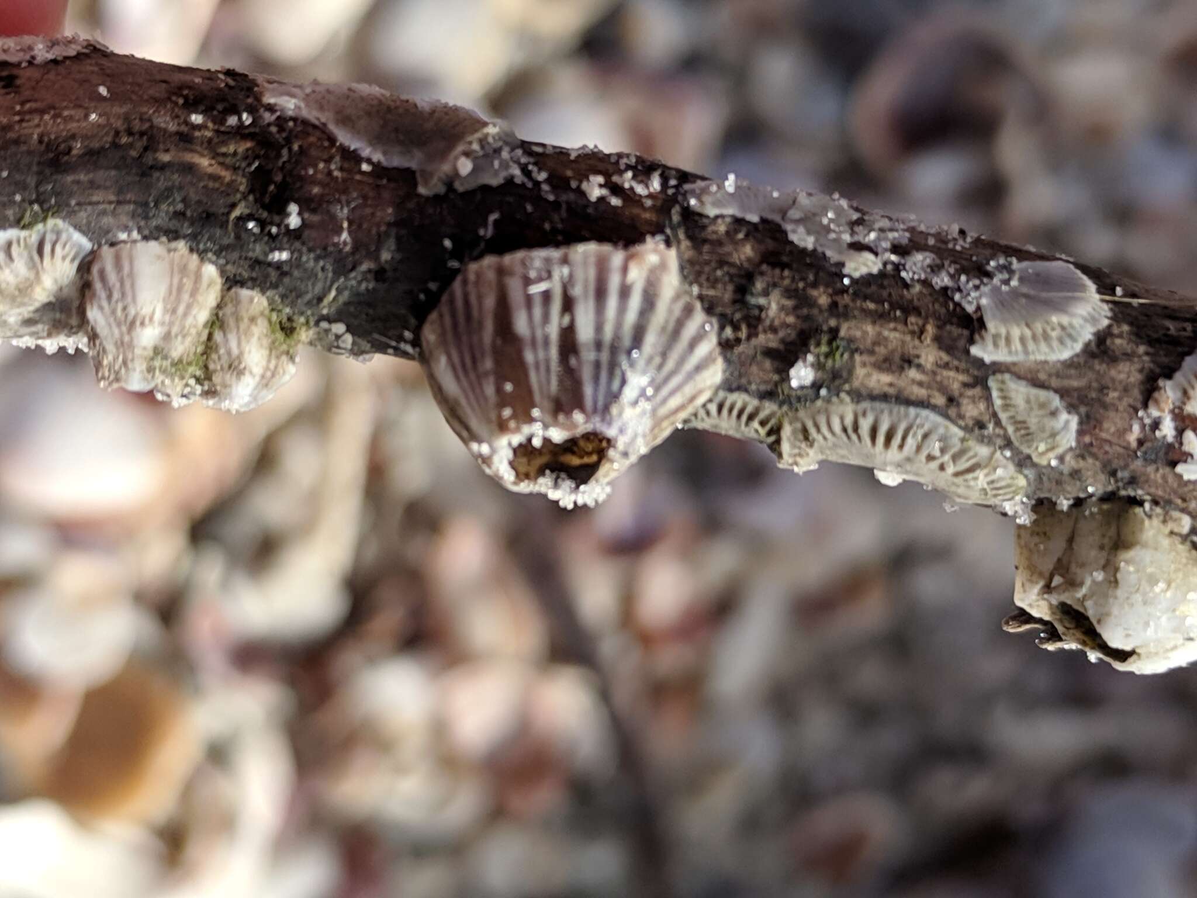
What's the distance to the pale barnacle base at (x=1033, y=418) from the camera position? Measure in cm. Digits only. 6.6
For this image, determine the depth of the dark barnacle opening. Measure in cm. Digits only. 6.3
Need depth of the purple-striped shell at (x=568, y=362) from the camera. Measure in cm. Digits only. 6.1
Distance of the point at (x=341, y=278) from the lens? Measure in cm. Digits only. 6.6
What is the depth value of the point at (x=952, y=404)? Measure in cm. Digits only. 6.7
Give the depth of the point at (x=252, y=88) relative to the camera. Measure in cm. Digits only. 6.8
Estimate the camera's range to the point at (x=941, y=326). Measure in cm. Digits only. 6.7
